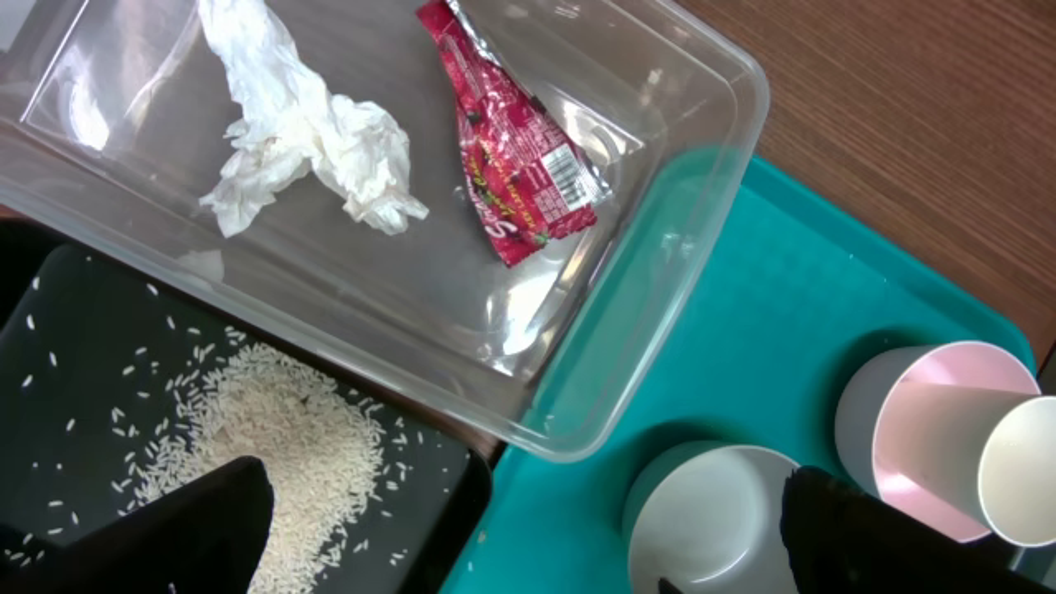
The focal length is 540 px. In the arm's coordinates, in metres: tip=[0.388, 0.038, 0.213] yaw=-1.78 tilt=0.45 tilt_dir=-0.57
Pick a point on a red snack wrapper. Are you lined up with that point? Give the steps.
Red snack wrapper: at (533, 182)
Spot straight below the gripper: (462, 342)
Offset right in the image: about 0.035 m
Offset up in the image: about 0.088 m
Image right, in the arm's axes = (cos(yaw), sin(yaw)) = (cos(-1.78), sin(-1.78)) = (-0.208, -0.978)
Image up, in the arm's axes = (-sin(yaw), cos(yaw)) = (0.978, -0.208)
Move = offset right * image right + offset up * image up = 0.035 * (-0.208, -0.978) + 0.088 * (0.978, -0.208) = (0.079, -0.053) m
Target = tip + move = (0.388, 0.038) + (0.079, -0.053) = (0.467, -0.015) m
Length of the move = sqrt(0.079^2 + (-0.053)^2) = 0.095 m
Lined up (within 0.02 m)? 0.095 >= 0.02, so no
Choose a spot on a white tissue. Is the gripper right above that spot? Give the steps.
White tissue: at (306, 131)
Spot straight below the gripper: (462, 342)
Offset right in the image: about -0.073 m
Offset up in the image: about 0.102 m
Image right, in the arm's axes = (cos(yaw), sin(yaw)) = (cos(-1.78), sin(-1.78)) = (-0.208, -0.978)
Image up, in the arm's axes = (-sin(yaw), cos(yaw)) = (0.978, -0.208)
Move = offset right * image right + offset up * image up = -0.073 * (-0.208, -0.978) + 0.102 * (0.978, -0.208) = (0.115, 0.050) m
Target = tip + move = (0.388, 0.038) + (0.115, 0.050) = (0.503, 0.088) m
Length of the move = sqrt(0.115^2 + 0.050^2) = 0.125 m
Lined up (within 0.02 m)? 0.125 >= 0.02, so no
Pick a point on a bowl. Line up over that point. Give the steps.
Bowl: at (702, 510)
Spot straight below the gripper: (462, 342)
Offset right in the image: about 0.149 m
Offset up in the image: about -0.105 m
Image right, in the arm's axes = (cos(yaw), sin(yaw)) = (cos(-1.78), sin(-1.78)) = (-0.208, -0.978)
Image up, in the arm's axes = (-sin(yaw), cos(yaw)) = (0.978, -0.208)
Move = offset right * image right + offset up * image up = 0.149 * (-0.208, -0.978) + (-0.105) * (0.978, -0.208) = (-0.134, -0.124) m
Target = tip + move = (0.388, 0.038) + (-0.134, -0.124) = (0.254, -0.086) m
Length of the move = sqrt((-0.134)^2 + (-0.124)^2) = 0.183 m
Lined up to begin with (within 0.02 m)? 0.183 >= 0.02, so no
